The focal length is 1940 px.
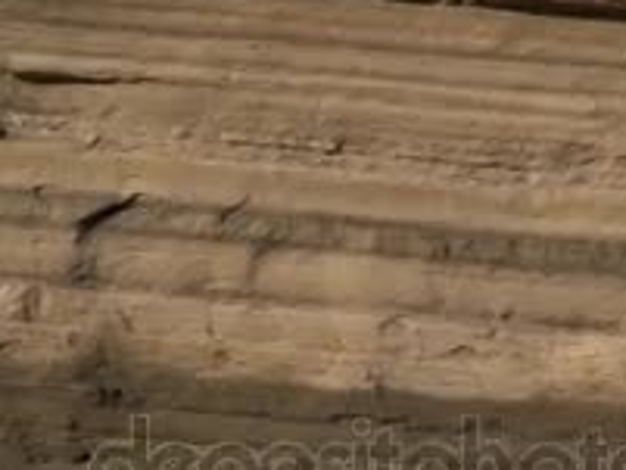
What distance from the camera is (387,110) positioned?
5066 millimetres

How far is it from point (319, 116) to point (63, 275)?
77cm

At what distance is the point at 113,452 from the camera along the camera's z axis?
485 centimetres

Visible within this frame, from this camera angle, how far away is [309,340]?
193 inches

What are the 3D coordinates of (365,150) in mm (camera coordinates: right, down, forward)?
(138, -218, 5047)

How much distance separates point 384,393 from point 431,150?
0.65 meters

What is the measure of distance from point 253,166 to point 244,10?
1.38 feet

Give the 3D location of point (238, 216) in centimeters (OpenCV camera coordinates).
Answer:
(-19, -5, 499)

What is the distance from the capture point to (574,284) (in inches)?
194

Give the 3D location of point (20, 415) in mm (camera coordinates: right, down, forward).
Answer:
(-729, 451, 4871)

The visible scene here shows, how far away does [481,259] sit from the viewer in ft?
16.3

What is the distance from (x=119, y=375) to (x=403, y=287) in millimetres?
747

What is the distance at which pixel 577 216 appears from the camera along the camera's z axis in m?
4.98

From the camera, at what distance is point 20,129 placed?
5.10m

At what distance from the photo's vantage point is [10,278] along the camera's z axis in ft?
16.3

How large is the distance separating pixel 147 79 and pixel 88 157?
10.1 inches

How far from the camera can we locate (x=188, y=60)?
16.7 ft

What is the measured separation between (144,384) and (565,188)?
1187 mm
